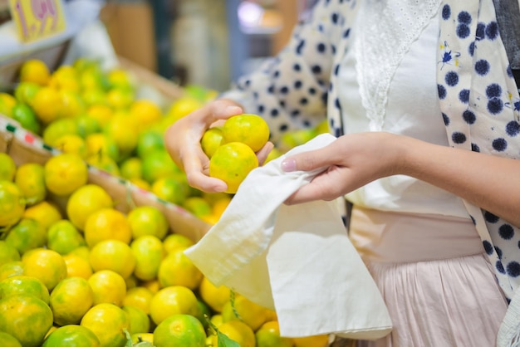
**Question:** To pick up the citrus fruit in hand at pixel (x=233, y=164), how wide is it across? Tell me briefly.
**Answer:** The width of the citrus fruit in hand at pixel (x=233, y=164) is 2.1in.

